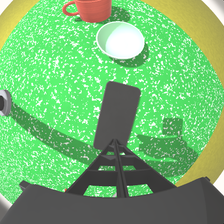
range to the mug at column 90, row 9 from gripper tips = 27.1 cm
